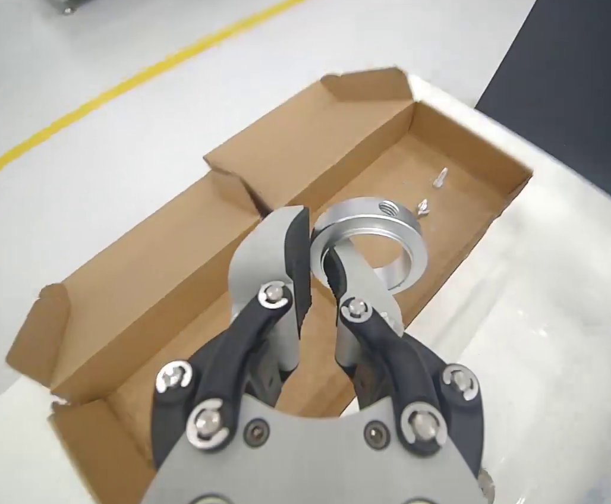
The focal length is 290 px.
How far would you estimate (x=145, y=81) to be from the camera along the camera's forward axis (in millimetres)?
1572

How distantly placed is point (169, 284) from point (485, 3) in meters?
2.90

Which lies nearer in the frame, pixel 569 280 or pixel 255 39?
pixel 569 280

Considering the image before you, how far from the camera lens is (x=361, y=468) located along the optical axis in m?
0.06

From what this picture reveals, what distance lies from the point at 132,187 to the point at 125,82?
774 millimetres

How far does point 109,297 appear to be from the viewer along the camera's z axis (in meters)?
0.42

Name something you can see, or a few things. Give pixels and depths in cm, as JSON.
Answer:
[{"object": "collar", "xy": [409, 260], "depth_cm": 12.9}]

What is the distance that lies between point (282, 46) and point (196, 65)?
0.54m

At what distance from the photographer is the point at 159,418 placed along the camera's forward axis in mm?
66

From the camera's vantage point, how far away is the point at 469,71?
5.178 feet

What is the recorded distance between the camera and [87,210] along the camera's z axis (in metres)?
1.28

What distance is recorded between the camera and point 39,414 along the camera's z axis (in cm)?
36.5

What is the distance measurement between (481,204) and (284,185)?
0.32 metres

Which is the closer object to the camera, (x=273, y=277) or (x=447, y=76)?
(x=273, y=277)

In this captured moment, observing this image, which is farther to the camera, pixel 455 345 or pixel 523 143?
pixel 523 143

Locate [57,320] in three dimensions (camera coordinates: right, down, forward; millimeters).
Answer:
(-366, 101, 420)

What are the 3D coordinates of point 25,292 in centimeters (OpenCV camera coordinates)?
(-115.2, 16.7, 114.8)

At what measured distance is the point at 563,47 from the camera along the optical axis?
729 mm
